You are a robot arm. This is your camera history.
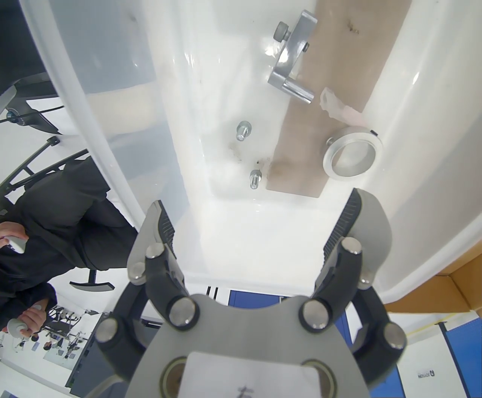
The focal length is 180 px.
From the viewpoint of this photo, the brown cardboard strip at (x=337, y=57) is 12.1 cm away.
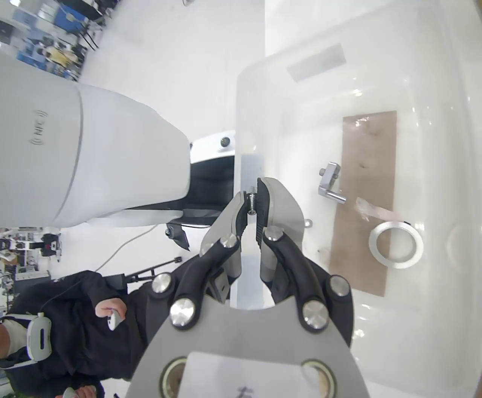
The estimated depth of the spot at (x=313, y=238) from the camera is 24.5 cm.
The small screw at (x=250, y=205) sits 12.3 cm from the camera.
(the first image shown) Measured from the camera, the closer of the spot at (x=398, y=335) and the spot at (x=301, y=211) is the spot at (x=398, y=335).
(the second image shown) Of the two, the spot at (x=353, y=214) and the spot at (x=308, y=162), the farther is the spot at (x=308, y=162).
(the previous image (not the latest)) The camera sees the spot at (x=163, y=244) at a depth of 8.6 cm.
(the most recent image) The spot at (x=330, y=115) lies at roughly 24.7 cm from the camera.
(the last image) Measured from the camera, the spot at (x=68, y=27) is 242.2 cm away.
